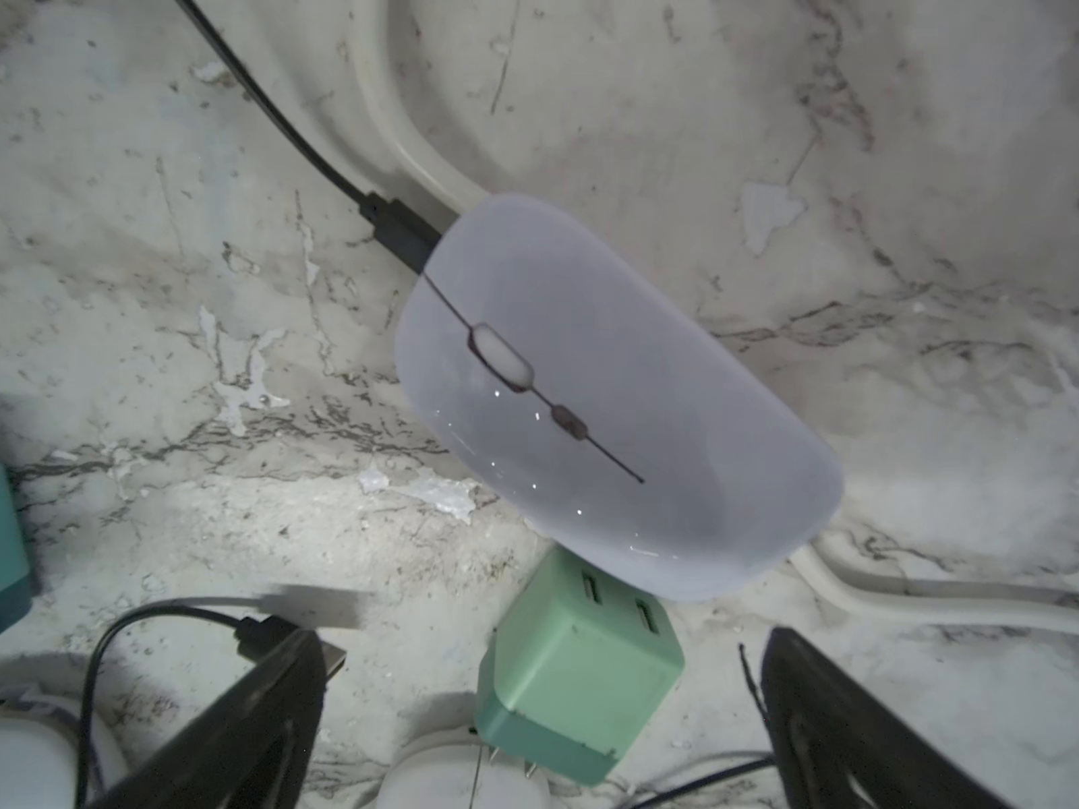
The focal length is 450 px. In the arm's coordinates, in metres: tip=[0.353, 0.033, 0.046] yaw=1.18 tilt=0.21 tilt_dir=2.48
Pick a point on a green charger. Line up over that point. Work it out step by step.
Green charger: at (576, 692)
Going straight down, the gripper lands at: (530, 609)
Error right in the image ≈ 0.011 m
Error up in the image ≈ -0.019 m
Image right, in the arm's axes = (cos(yaw), sin(yaw)) = (cos(1.18), sin(1.18)) = (0.381, 0.925)
Image up, in the arm's axes = (-sin(yaw), cos(yaw)) = (-0.925, 0.381)
Move = error right · image right + error up · image up = 0.011 · (0.381, 0.925) + (-0.019) · (-0.925, 0.381) = (0.022, 0.003) m
Goal = tip + move = (0.353, 0.033) + (0.022, 0.003) = (0.375, 0.036) m
Distance to move = √(0.022² + 0.003²) = 0.022 m
Lined up before moving (within 0.02 m)? 0.022 ≥ 0.02, so no
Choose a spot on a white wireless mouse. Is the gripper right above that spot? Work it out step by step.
White wireless mouse: at (609, 398)
Going straight down, the gripper lands at: (530, 609)
Error right in the image ≈ 0.015 m
Error up in the image ≈ 0.050 m
Image right, in the arm's axes = (cos(yaw), sin(yaw)) = (cos(1.18), sin(1.18)) = (0.381, 0.925)
Image up, in the arm's axes = (-sin(yaw), cos(yaw)) = (-0.925, 0.381)
Move = error right · image right + error up · image up = 0.015 · (0.381, 0.925) + 0.050 · (-0.925, 0.381) = (-0.041, 0.033) m
Goal = tip + move = (0.353, 0.033) + (-0.041, 0.033) = (0.312, 0.066) m
Distance to move = √((-0.041)² + 0.033²) = 0.053 m
Lined up (within 0.02 m)? 0.053 ≥ 0.02, so no
